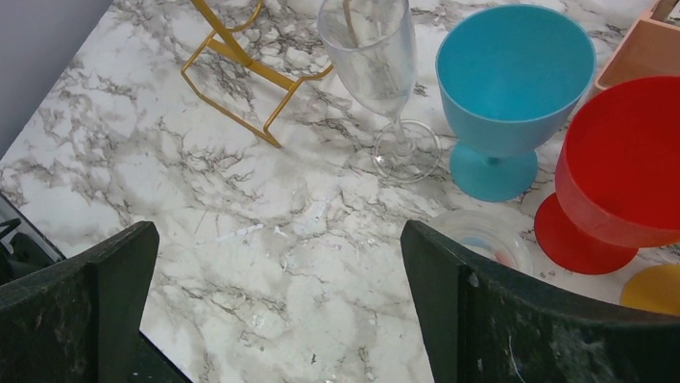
Would pushing the red cup away from the blue plastic goblet send it rightward in this image? -> yes
Between the red cup and the image centre, which has the smaller pixel x-coordinate, the centre or the object? -> the centre
Relative to the blue plastic goblet, does the gripper go toward or away from it when sliding slightly right in the camera's view? -> toward
